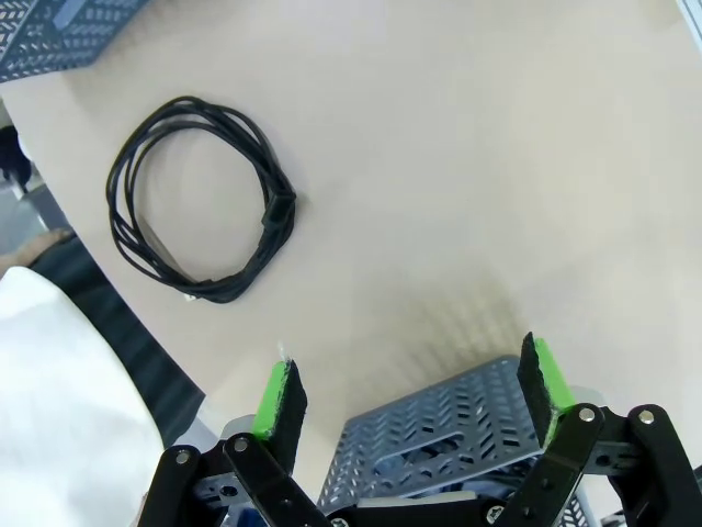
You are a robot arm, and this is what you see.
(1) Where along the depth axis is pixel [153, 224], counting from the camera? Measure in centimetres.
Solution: 33.8 cm.
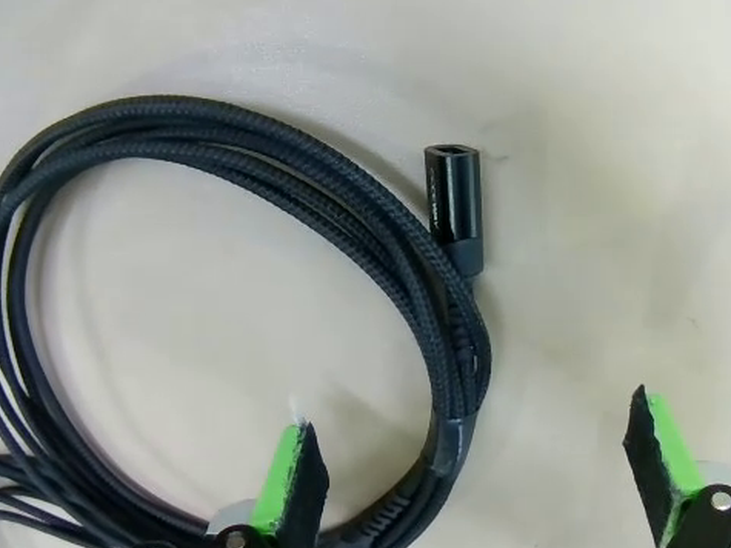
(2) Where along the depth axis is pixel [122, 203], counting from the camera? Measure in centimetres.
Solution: 15.0 cm.
